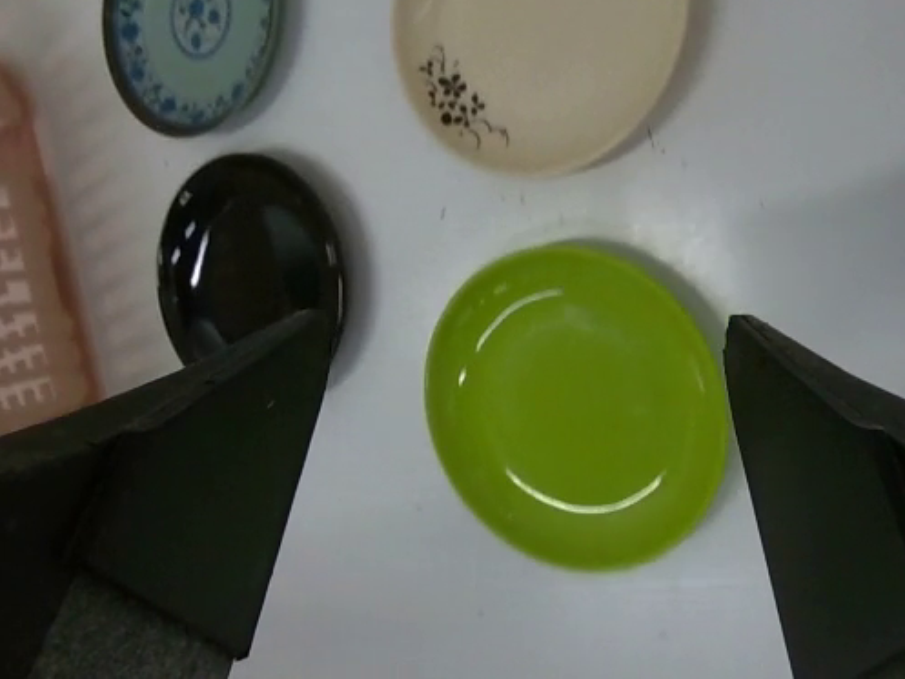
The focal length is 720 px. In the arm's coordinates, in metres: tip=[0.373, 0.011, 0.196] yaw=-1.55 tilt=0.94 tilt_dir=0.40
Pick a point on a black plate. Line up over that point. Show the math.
Black plate: at (250, 246)
Going straight down, the gripper lands at: (728, 273)
Gap right in the image ≈ -0.277 m
Gap up in the image ≈ 0.008 m
Image right, in the arm's axes = (cos(yaw), sin(yaw)) = (cos(-1.55), sin(-1.55)) = (0.021, -1.000)
Image up, in the arm's axes = (-sin(yaw), cos(yaw)) = (1.000, 0.021)
Move = gap right * image right + gap up * image up = -0.277 * (0.021, -1.000) + 0.008 * (1.000, 0.021) = (0.002, 0.277) m
Target = tip + move = (0.373, 0.011) + (0.002, 0.277) = (0.375, 0.288) m
Distance to move = sqrt(0.002^2 + 0.277^2) = 0.277 m
Lined up before the move (within 0.02 m)? 0.277 >= 0.02, so no
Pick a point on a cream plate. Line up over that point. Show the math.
Cream plate: at (541, 10)
Going straight down, the gripper lands at: (728, 273)
Gap right in the image ≈ -0.086 m
Gap up in the image ≈ 0.122 m
Image right, in the arm's axes = (cos(yaw), sin(yaw)) = (cos(-1.55), sin(-1.55)) = (0.021, -1.000)
Image up, in the arm's axes = (-sin(yaw), cos(yaw)) = (1.000, 0.021)
Move = gap right * image right + gap up * image up = -0.086 * (0.021, -1.000) + 0.122 * (1.000, 0.021) = (0.120, 0.089) m
Target = tip + move = (0.373, 0.011) + (0.120, 0.089) = (0.493, 0.100) m
Distance to move = sqrt(0.120^2 + 0.089^2) = 0.149 m
Lined up before the move (within 0.02 m)? 0.149 >= 0.02, so no
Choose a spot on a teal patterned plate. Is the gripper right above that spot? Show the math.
Teal patterned plate: at (190, 0)
Going straight down, the gripper lands at: (728, 273)
Gap right in the image ≈ -0.328 m
Gap up in the image ≈ 0.159 m
Image right, in the arm's axes = (cos(yaw), sin(yaw)) = (cos(-1.55), sin(-1.55)) = (0.021, -1.000)
Image up, in the arm's axes = (-sin(yaw), cos(yaw)) = (1.000, 0.021)
Move = gap right * image right + gap up * image up = -0.328 * (0.021, -1.000) + 0.159 * (1.000, 0.021) = (0.152, 0.331) m
Target = tip + move = (0.373, 0.011) + (0.152, 0.331) = (0.525, 0.342) m
Distance to move = sqrt(0.152^2 + 0.331^2) = 0.364 m
Lined up (within 0.02 m)? 0.364 >= 0.02, so no
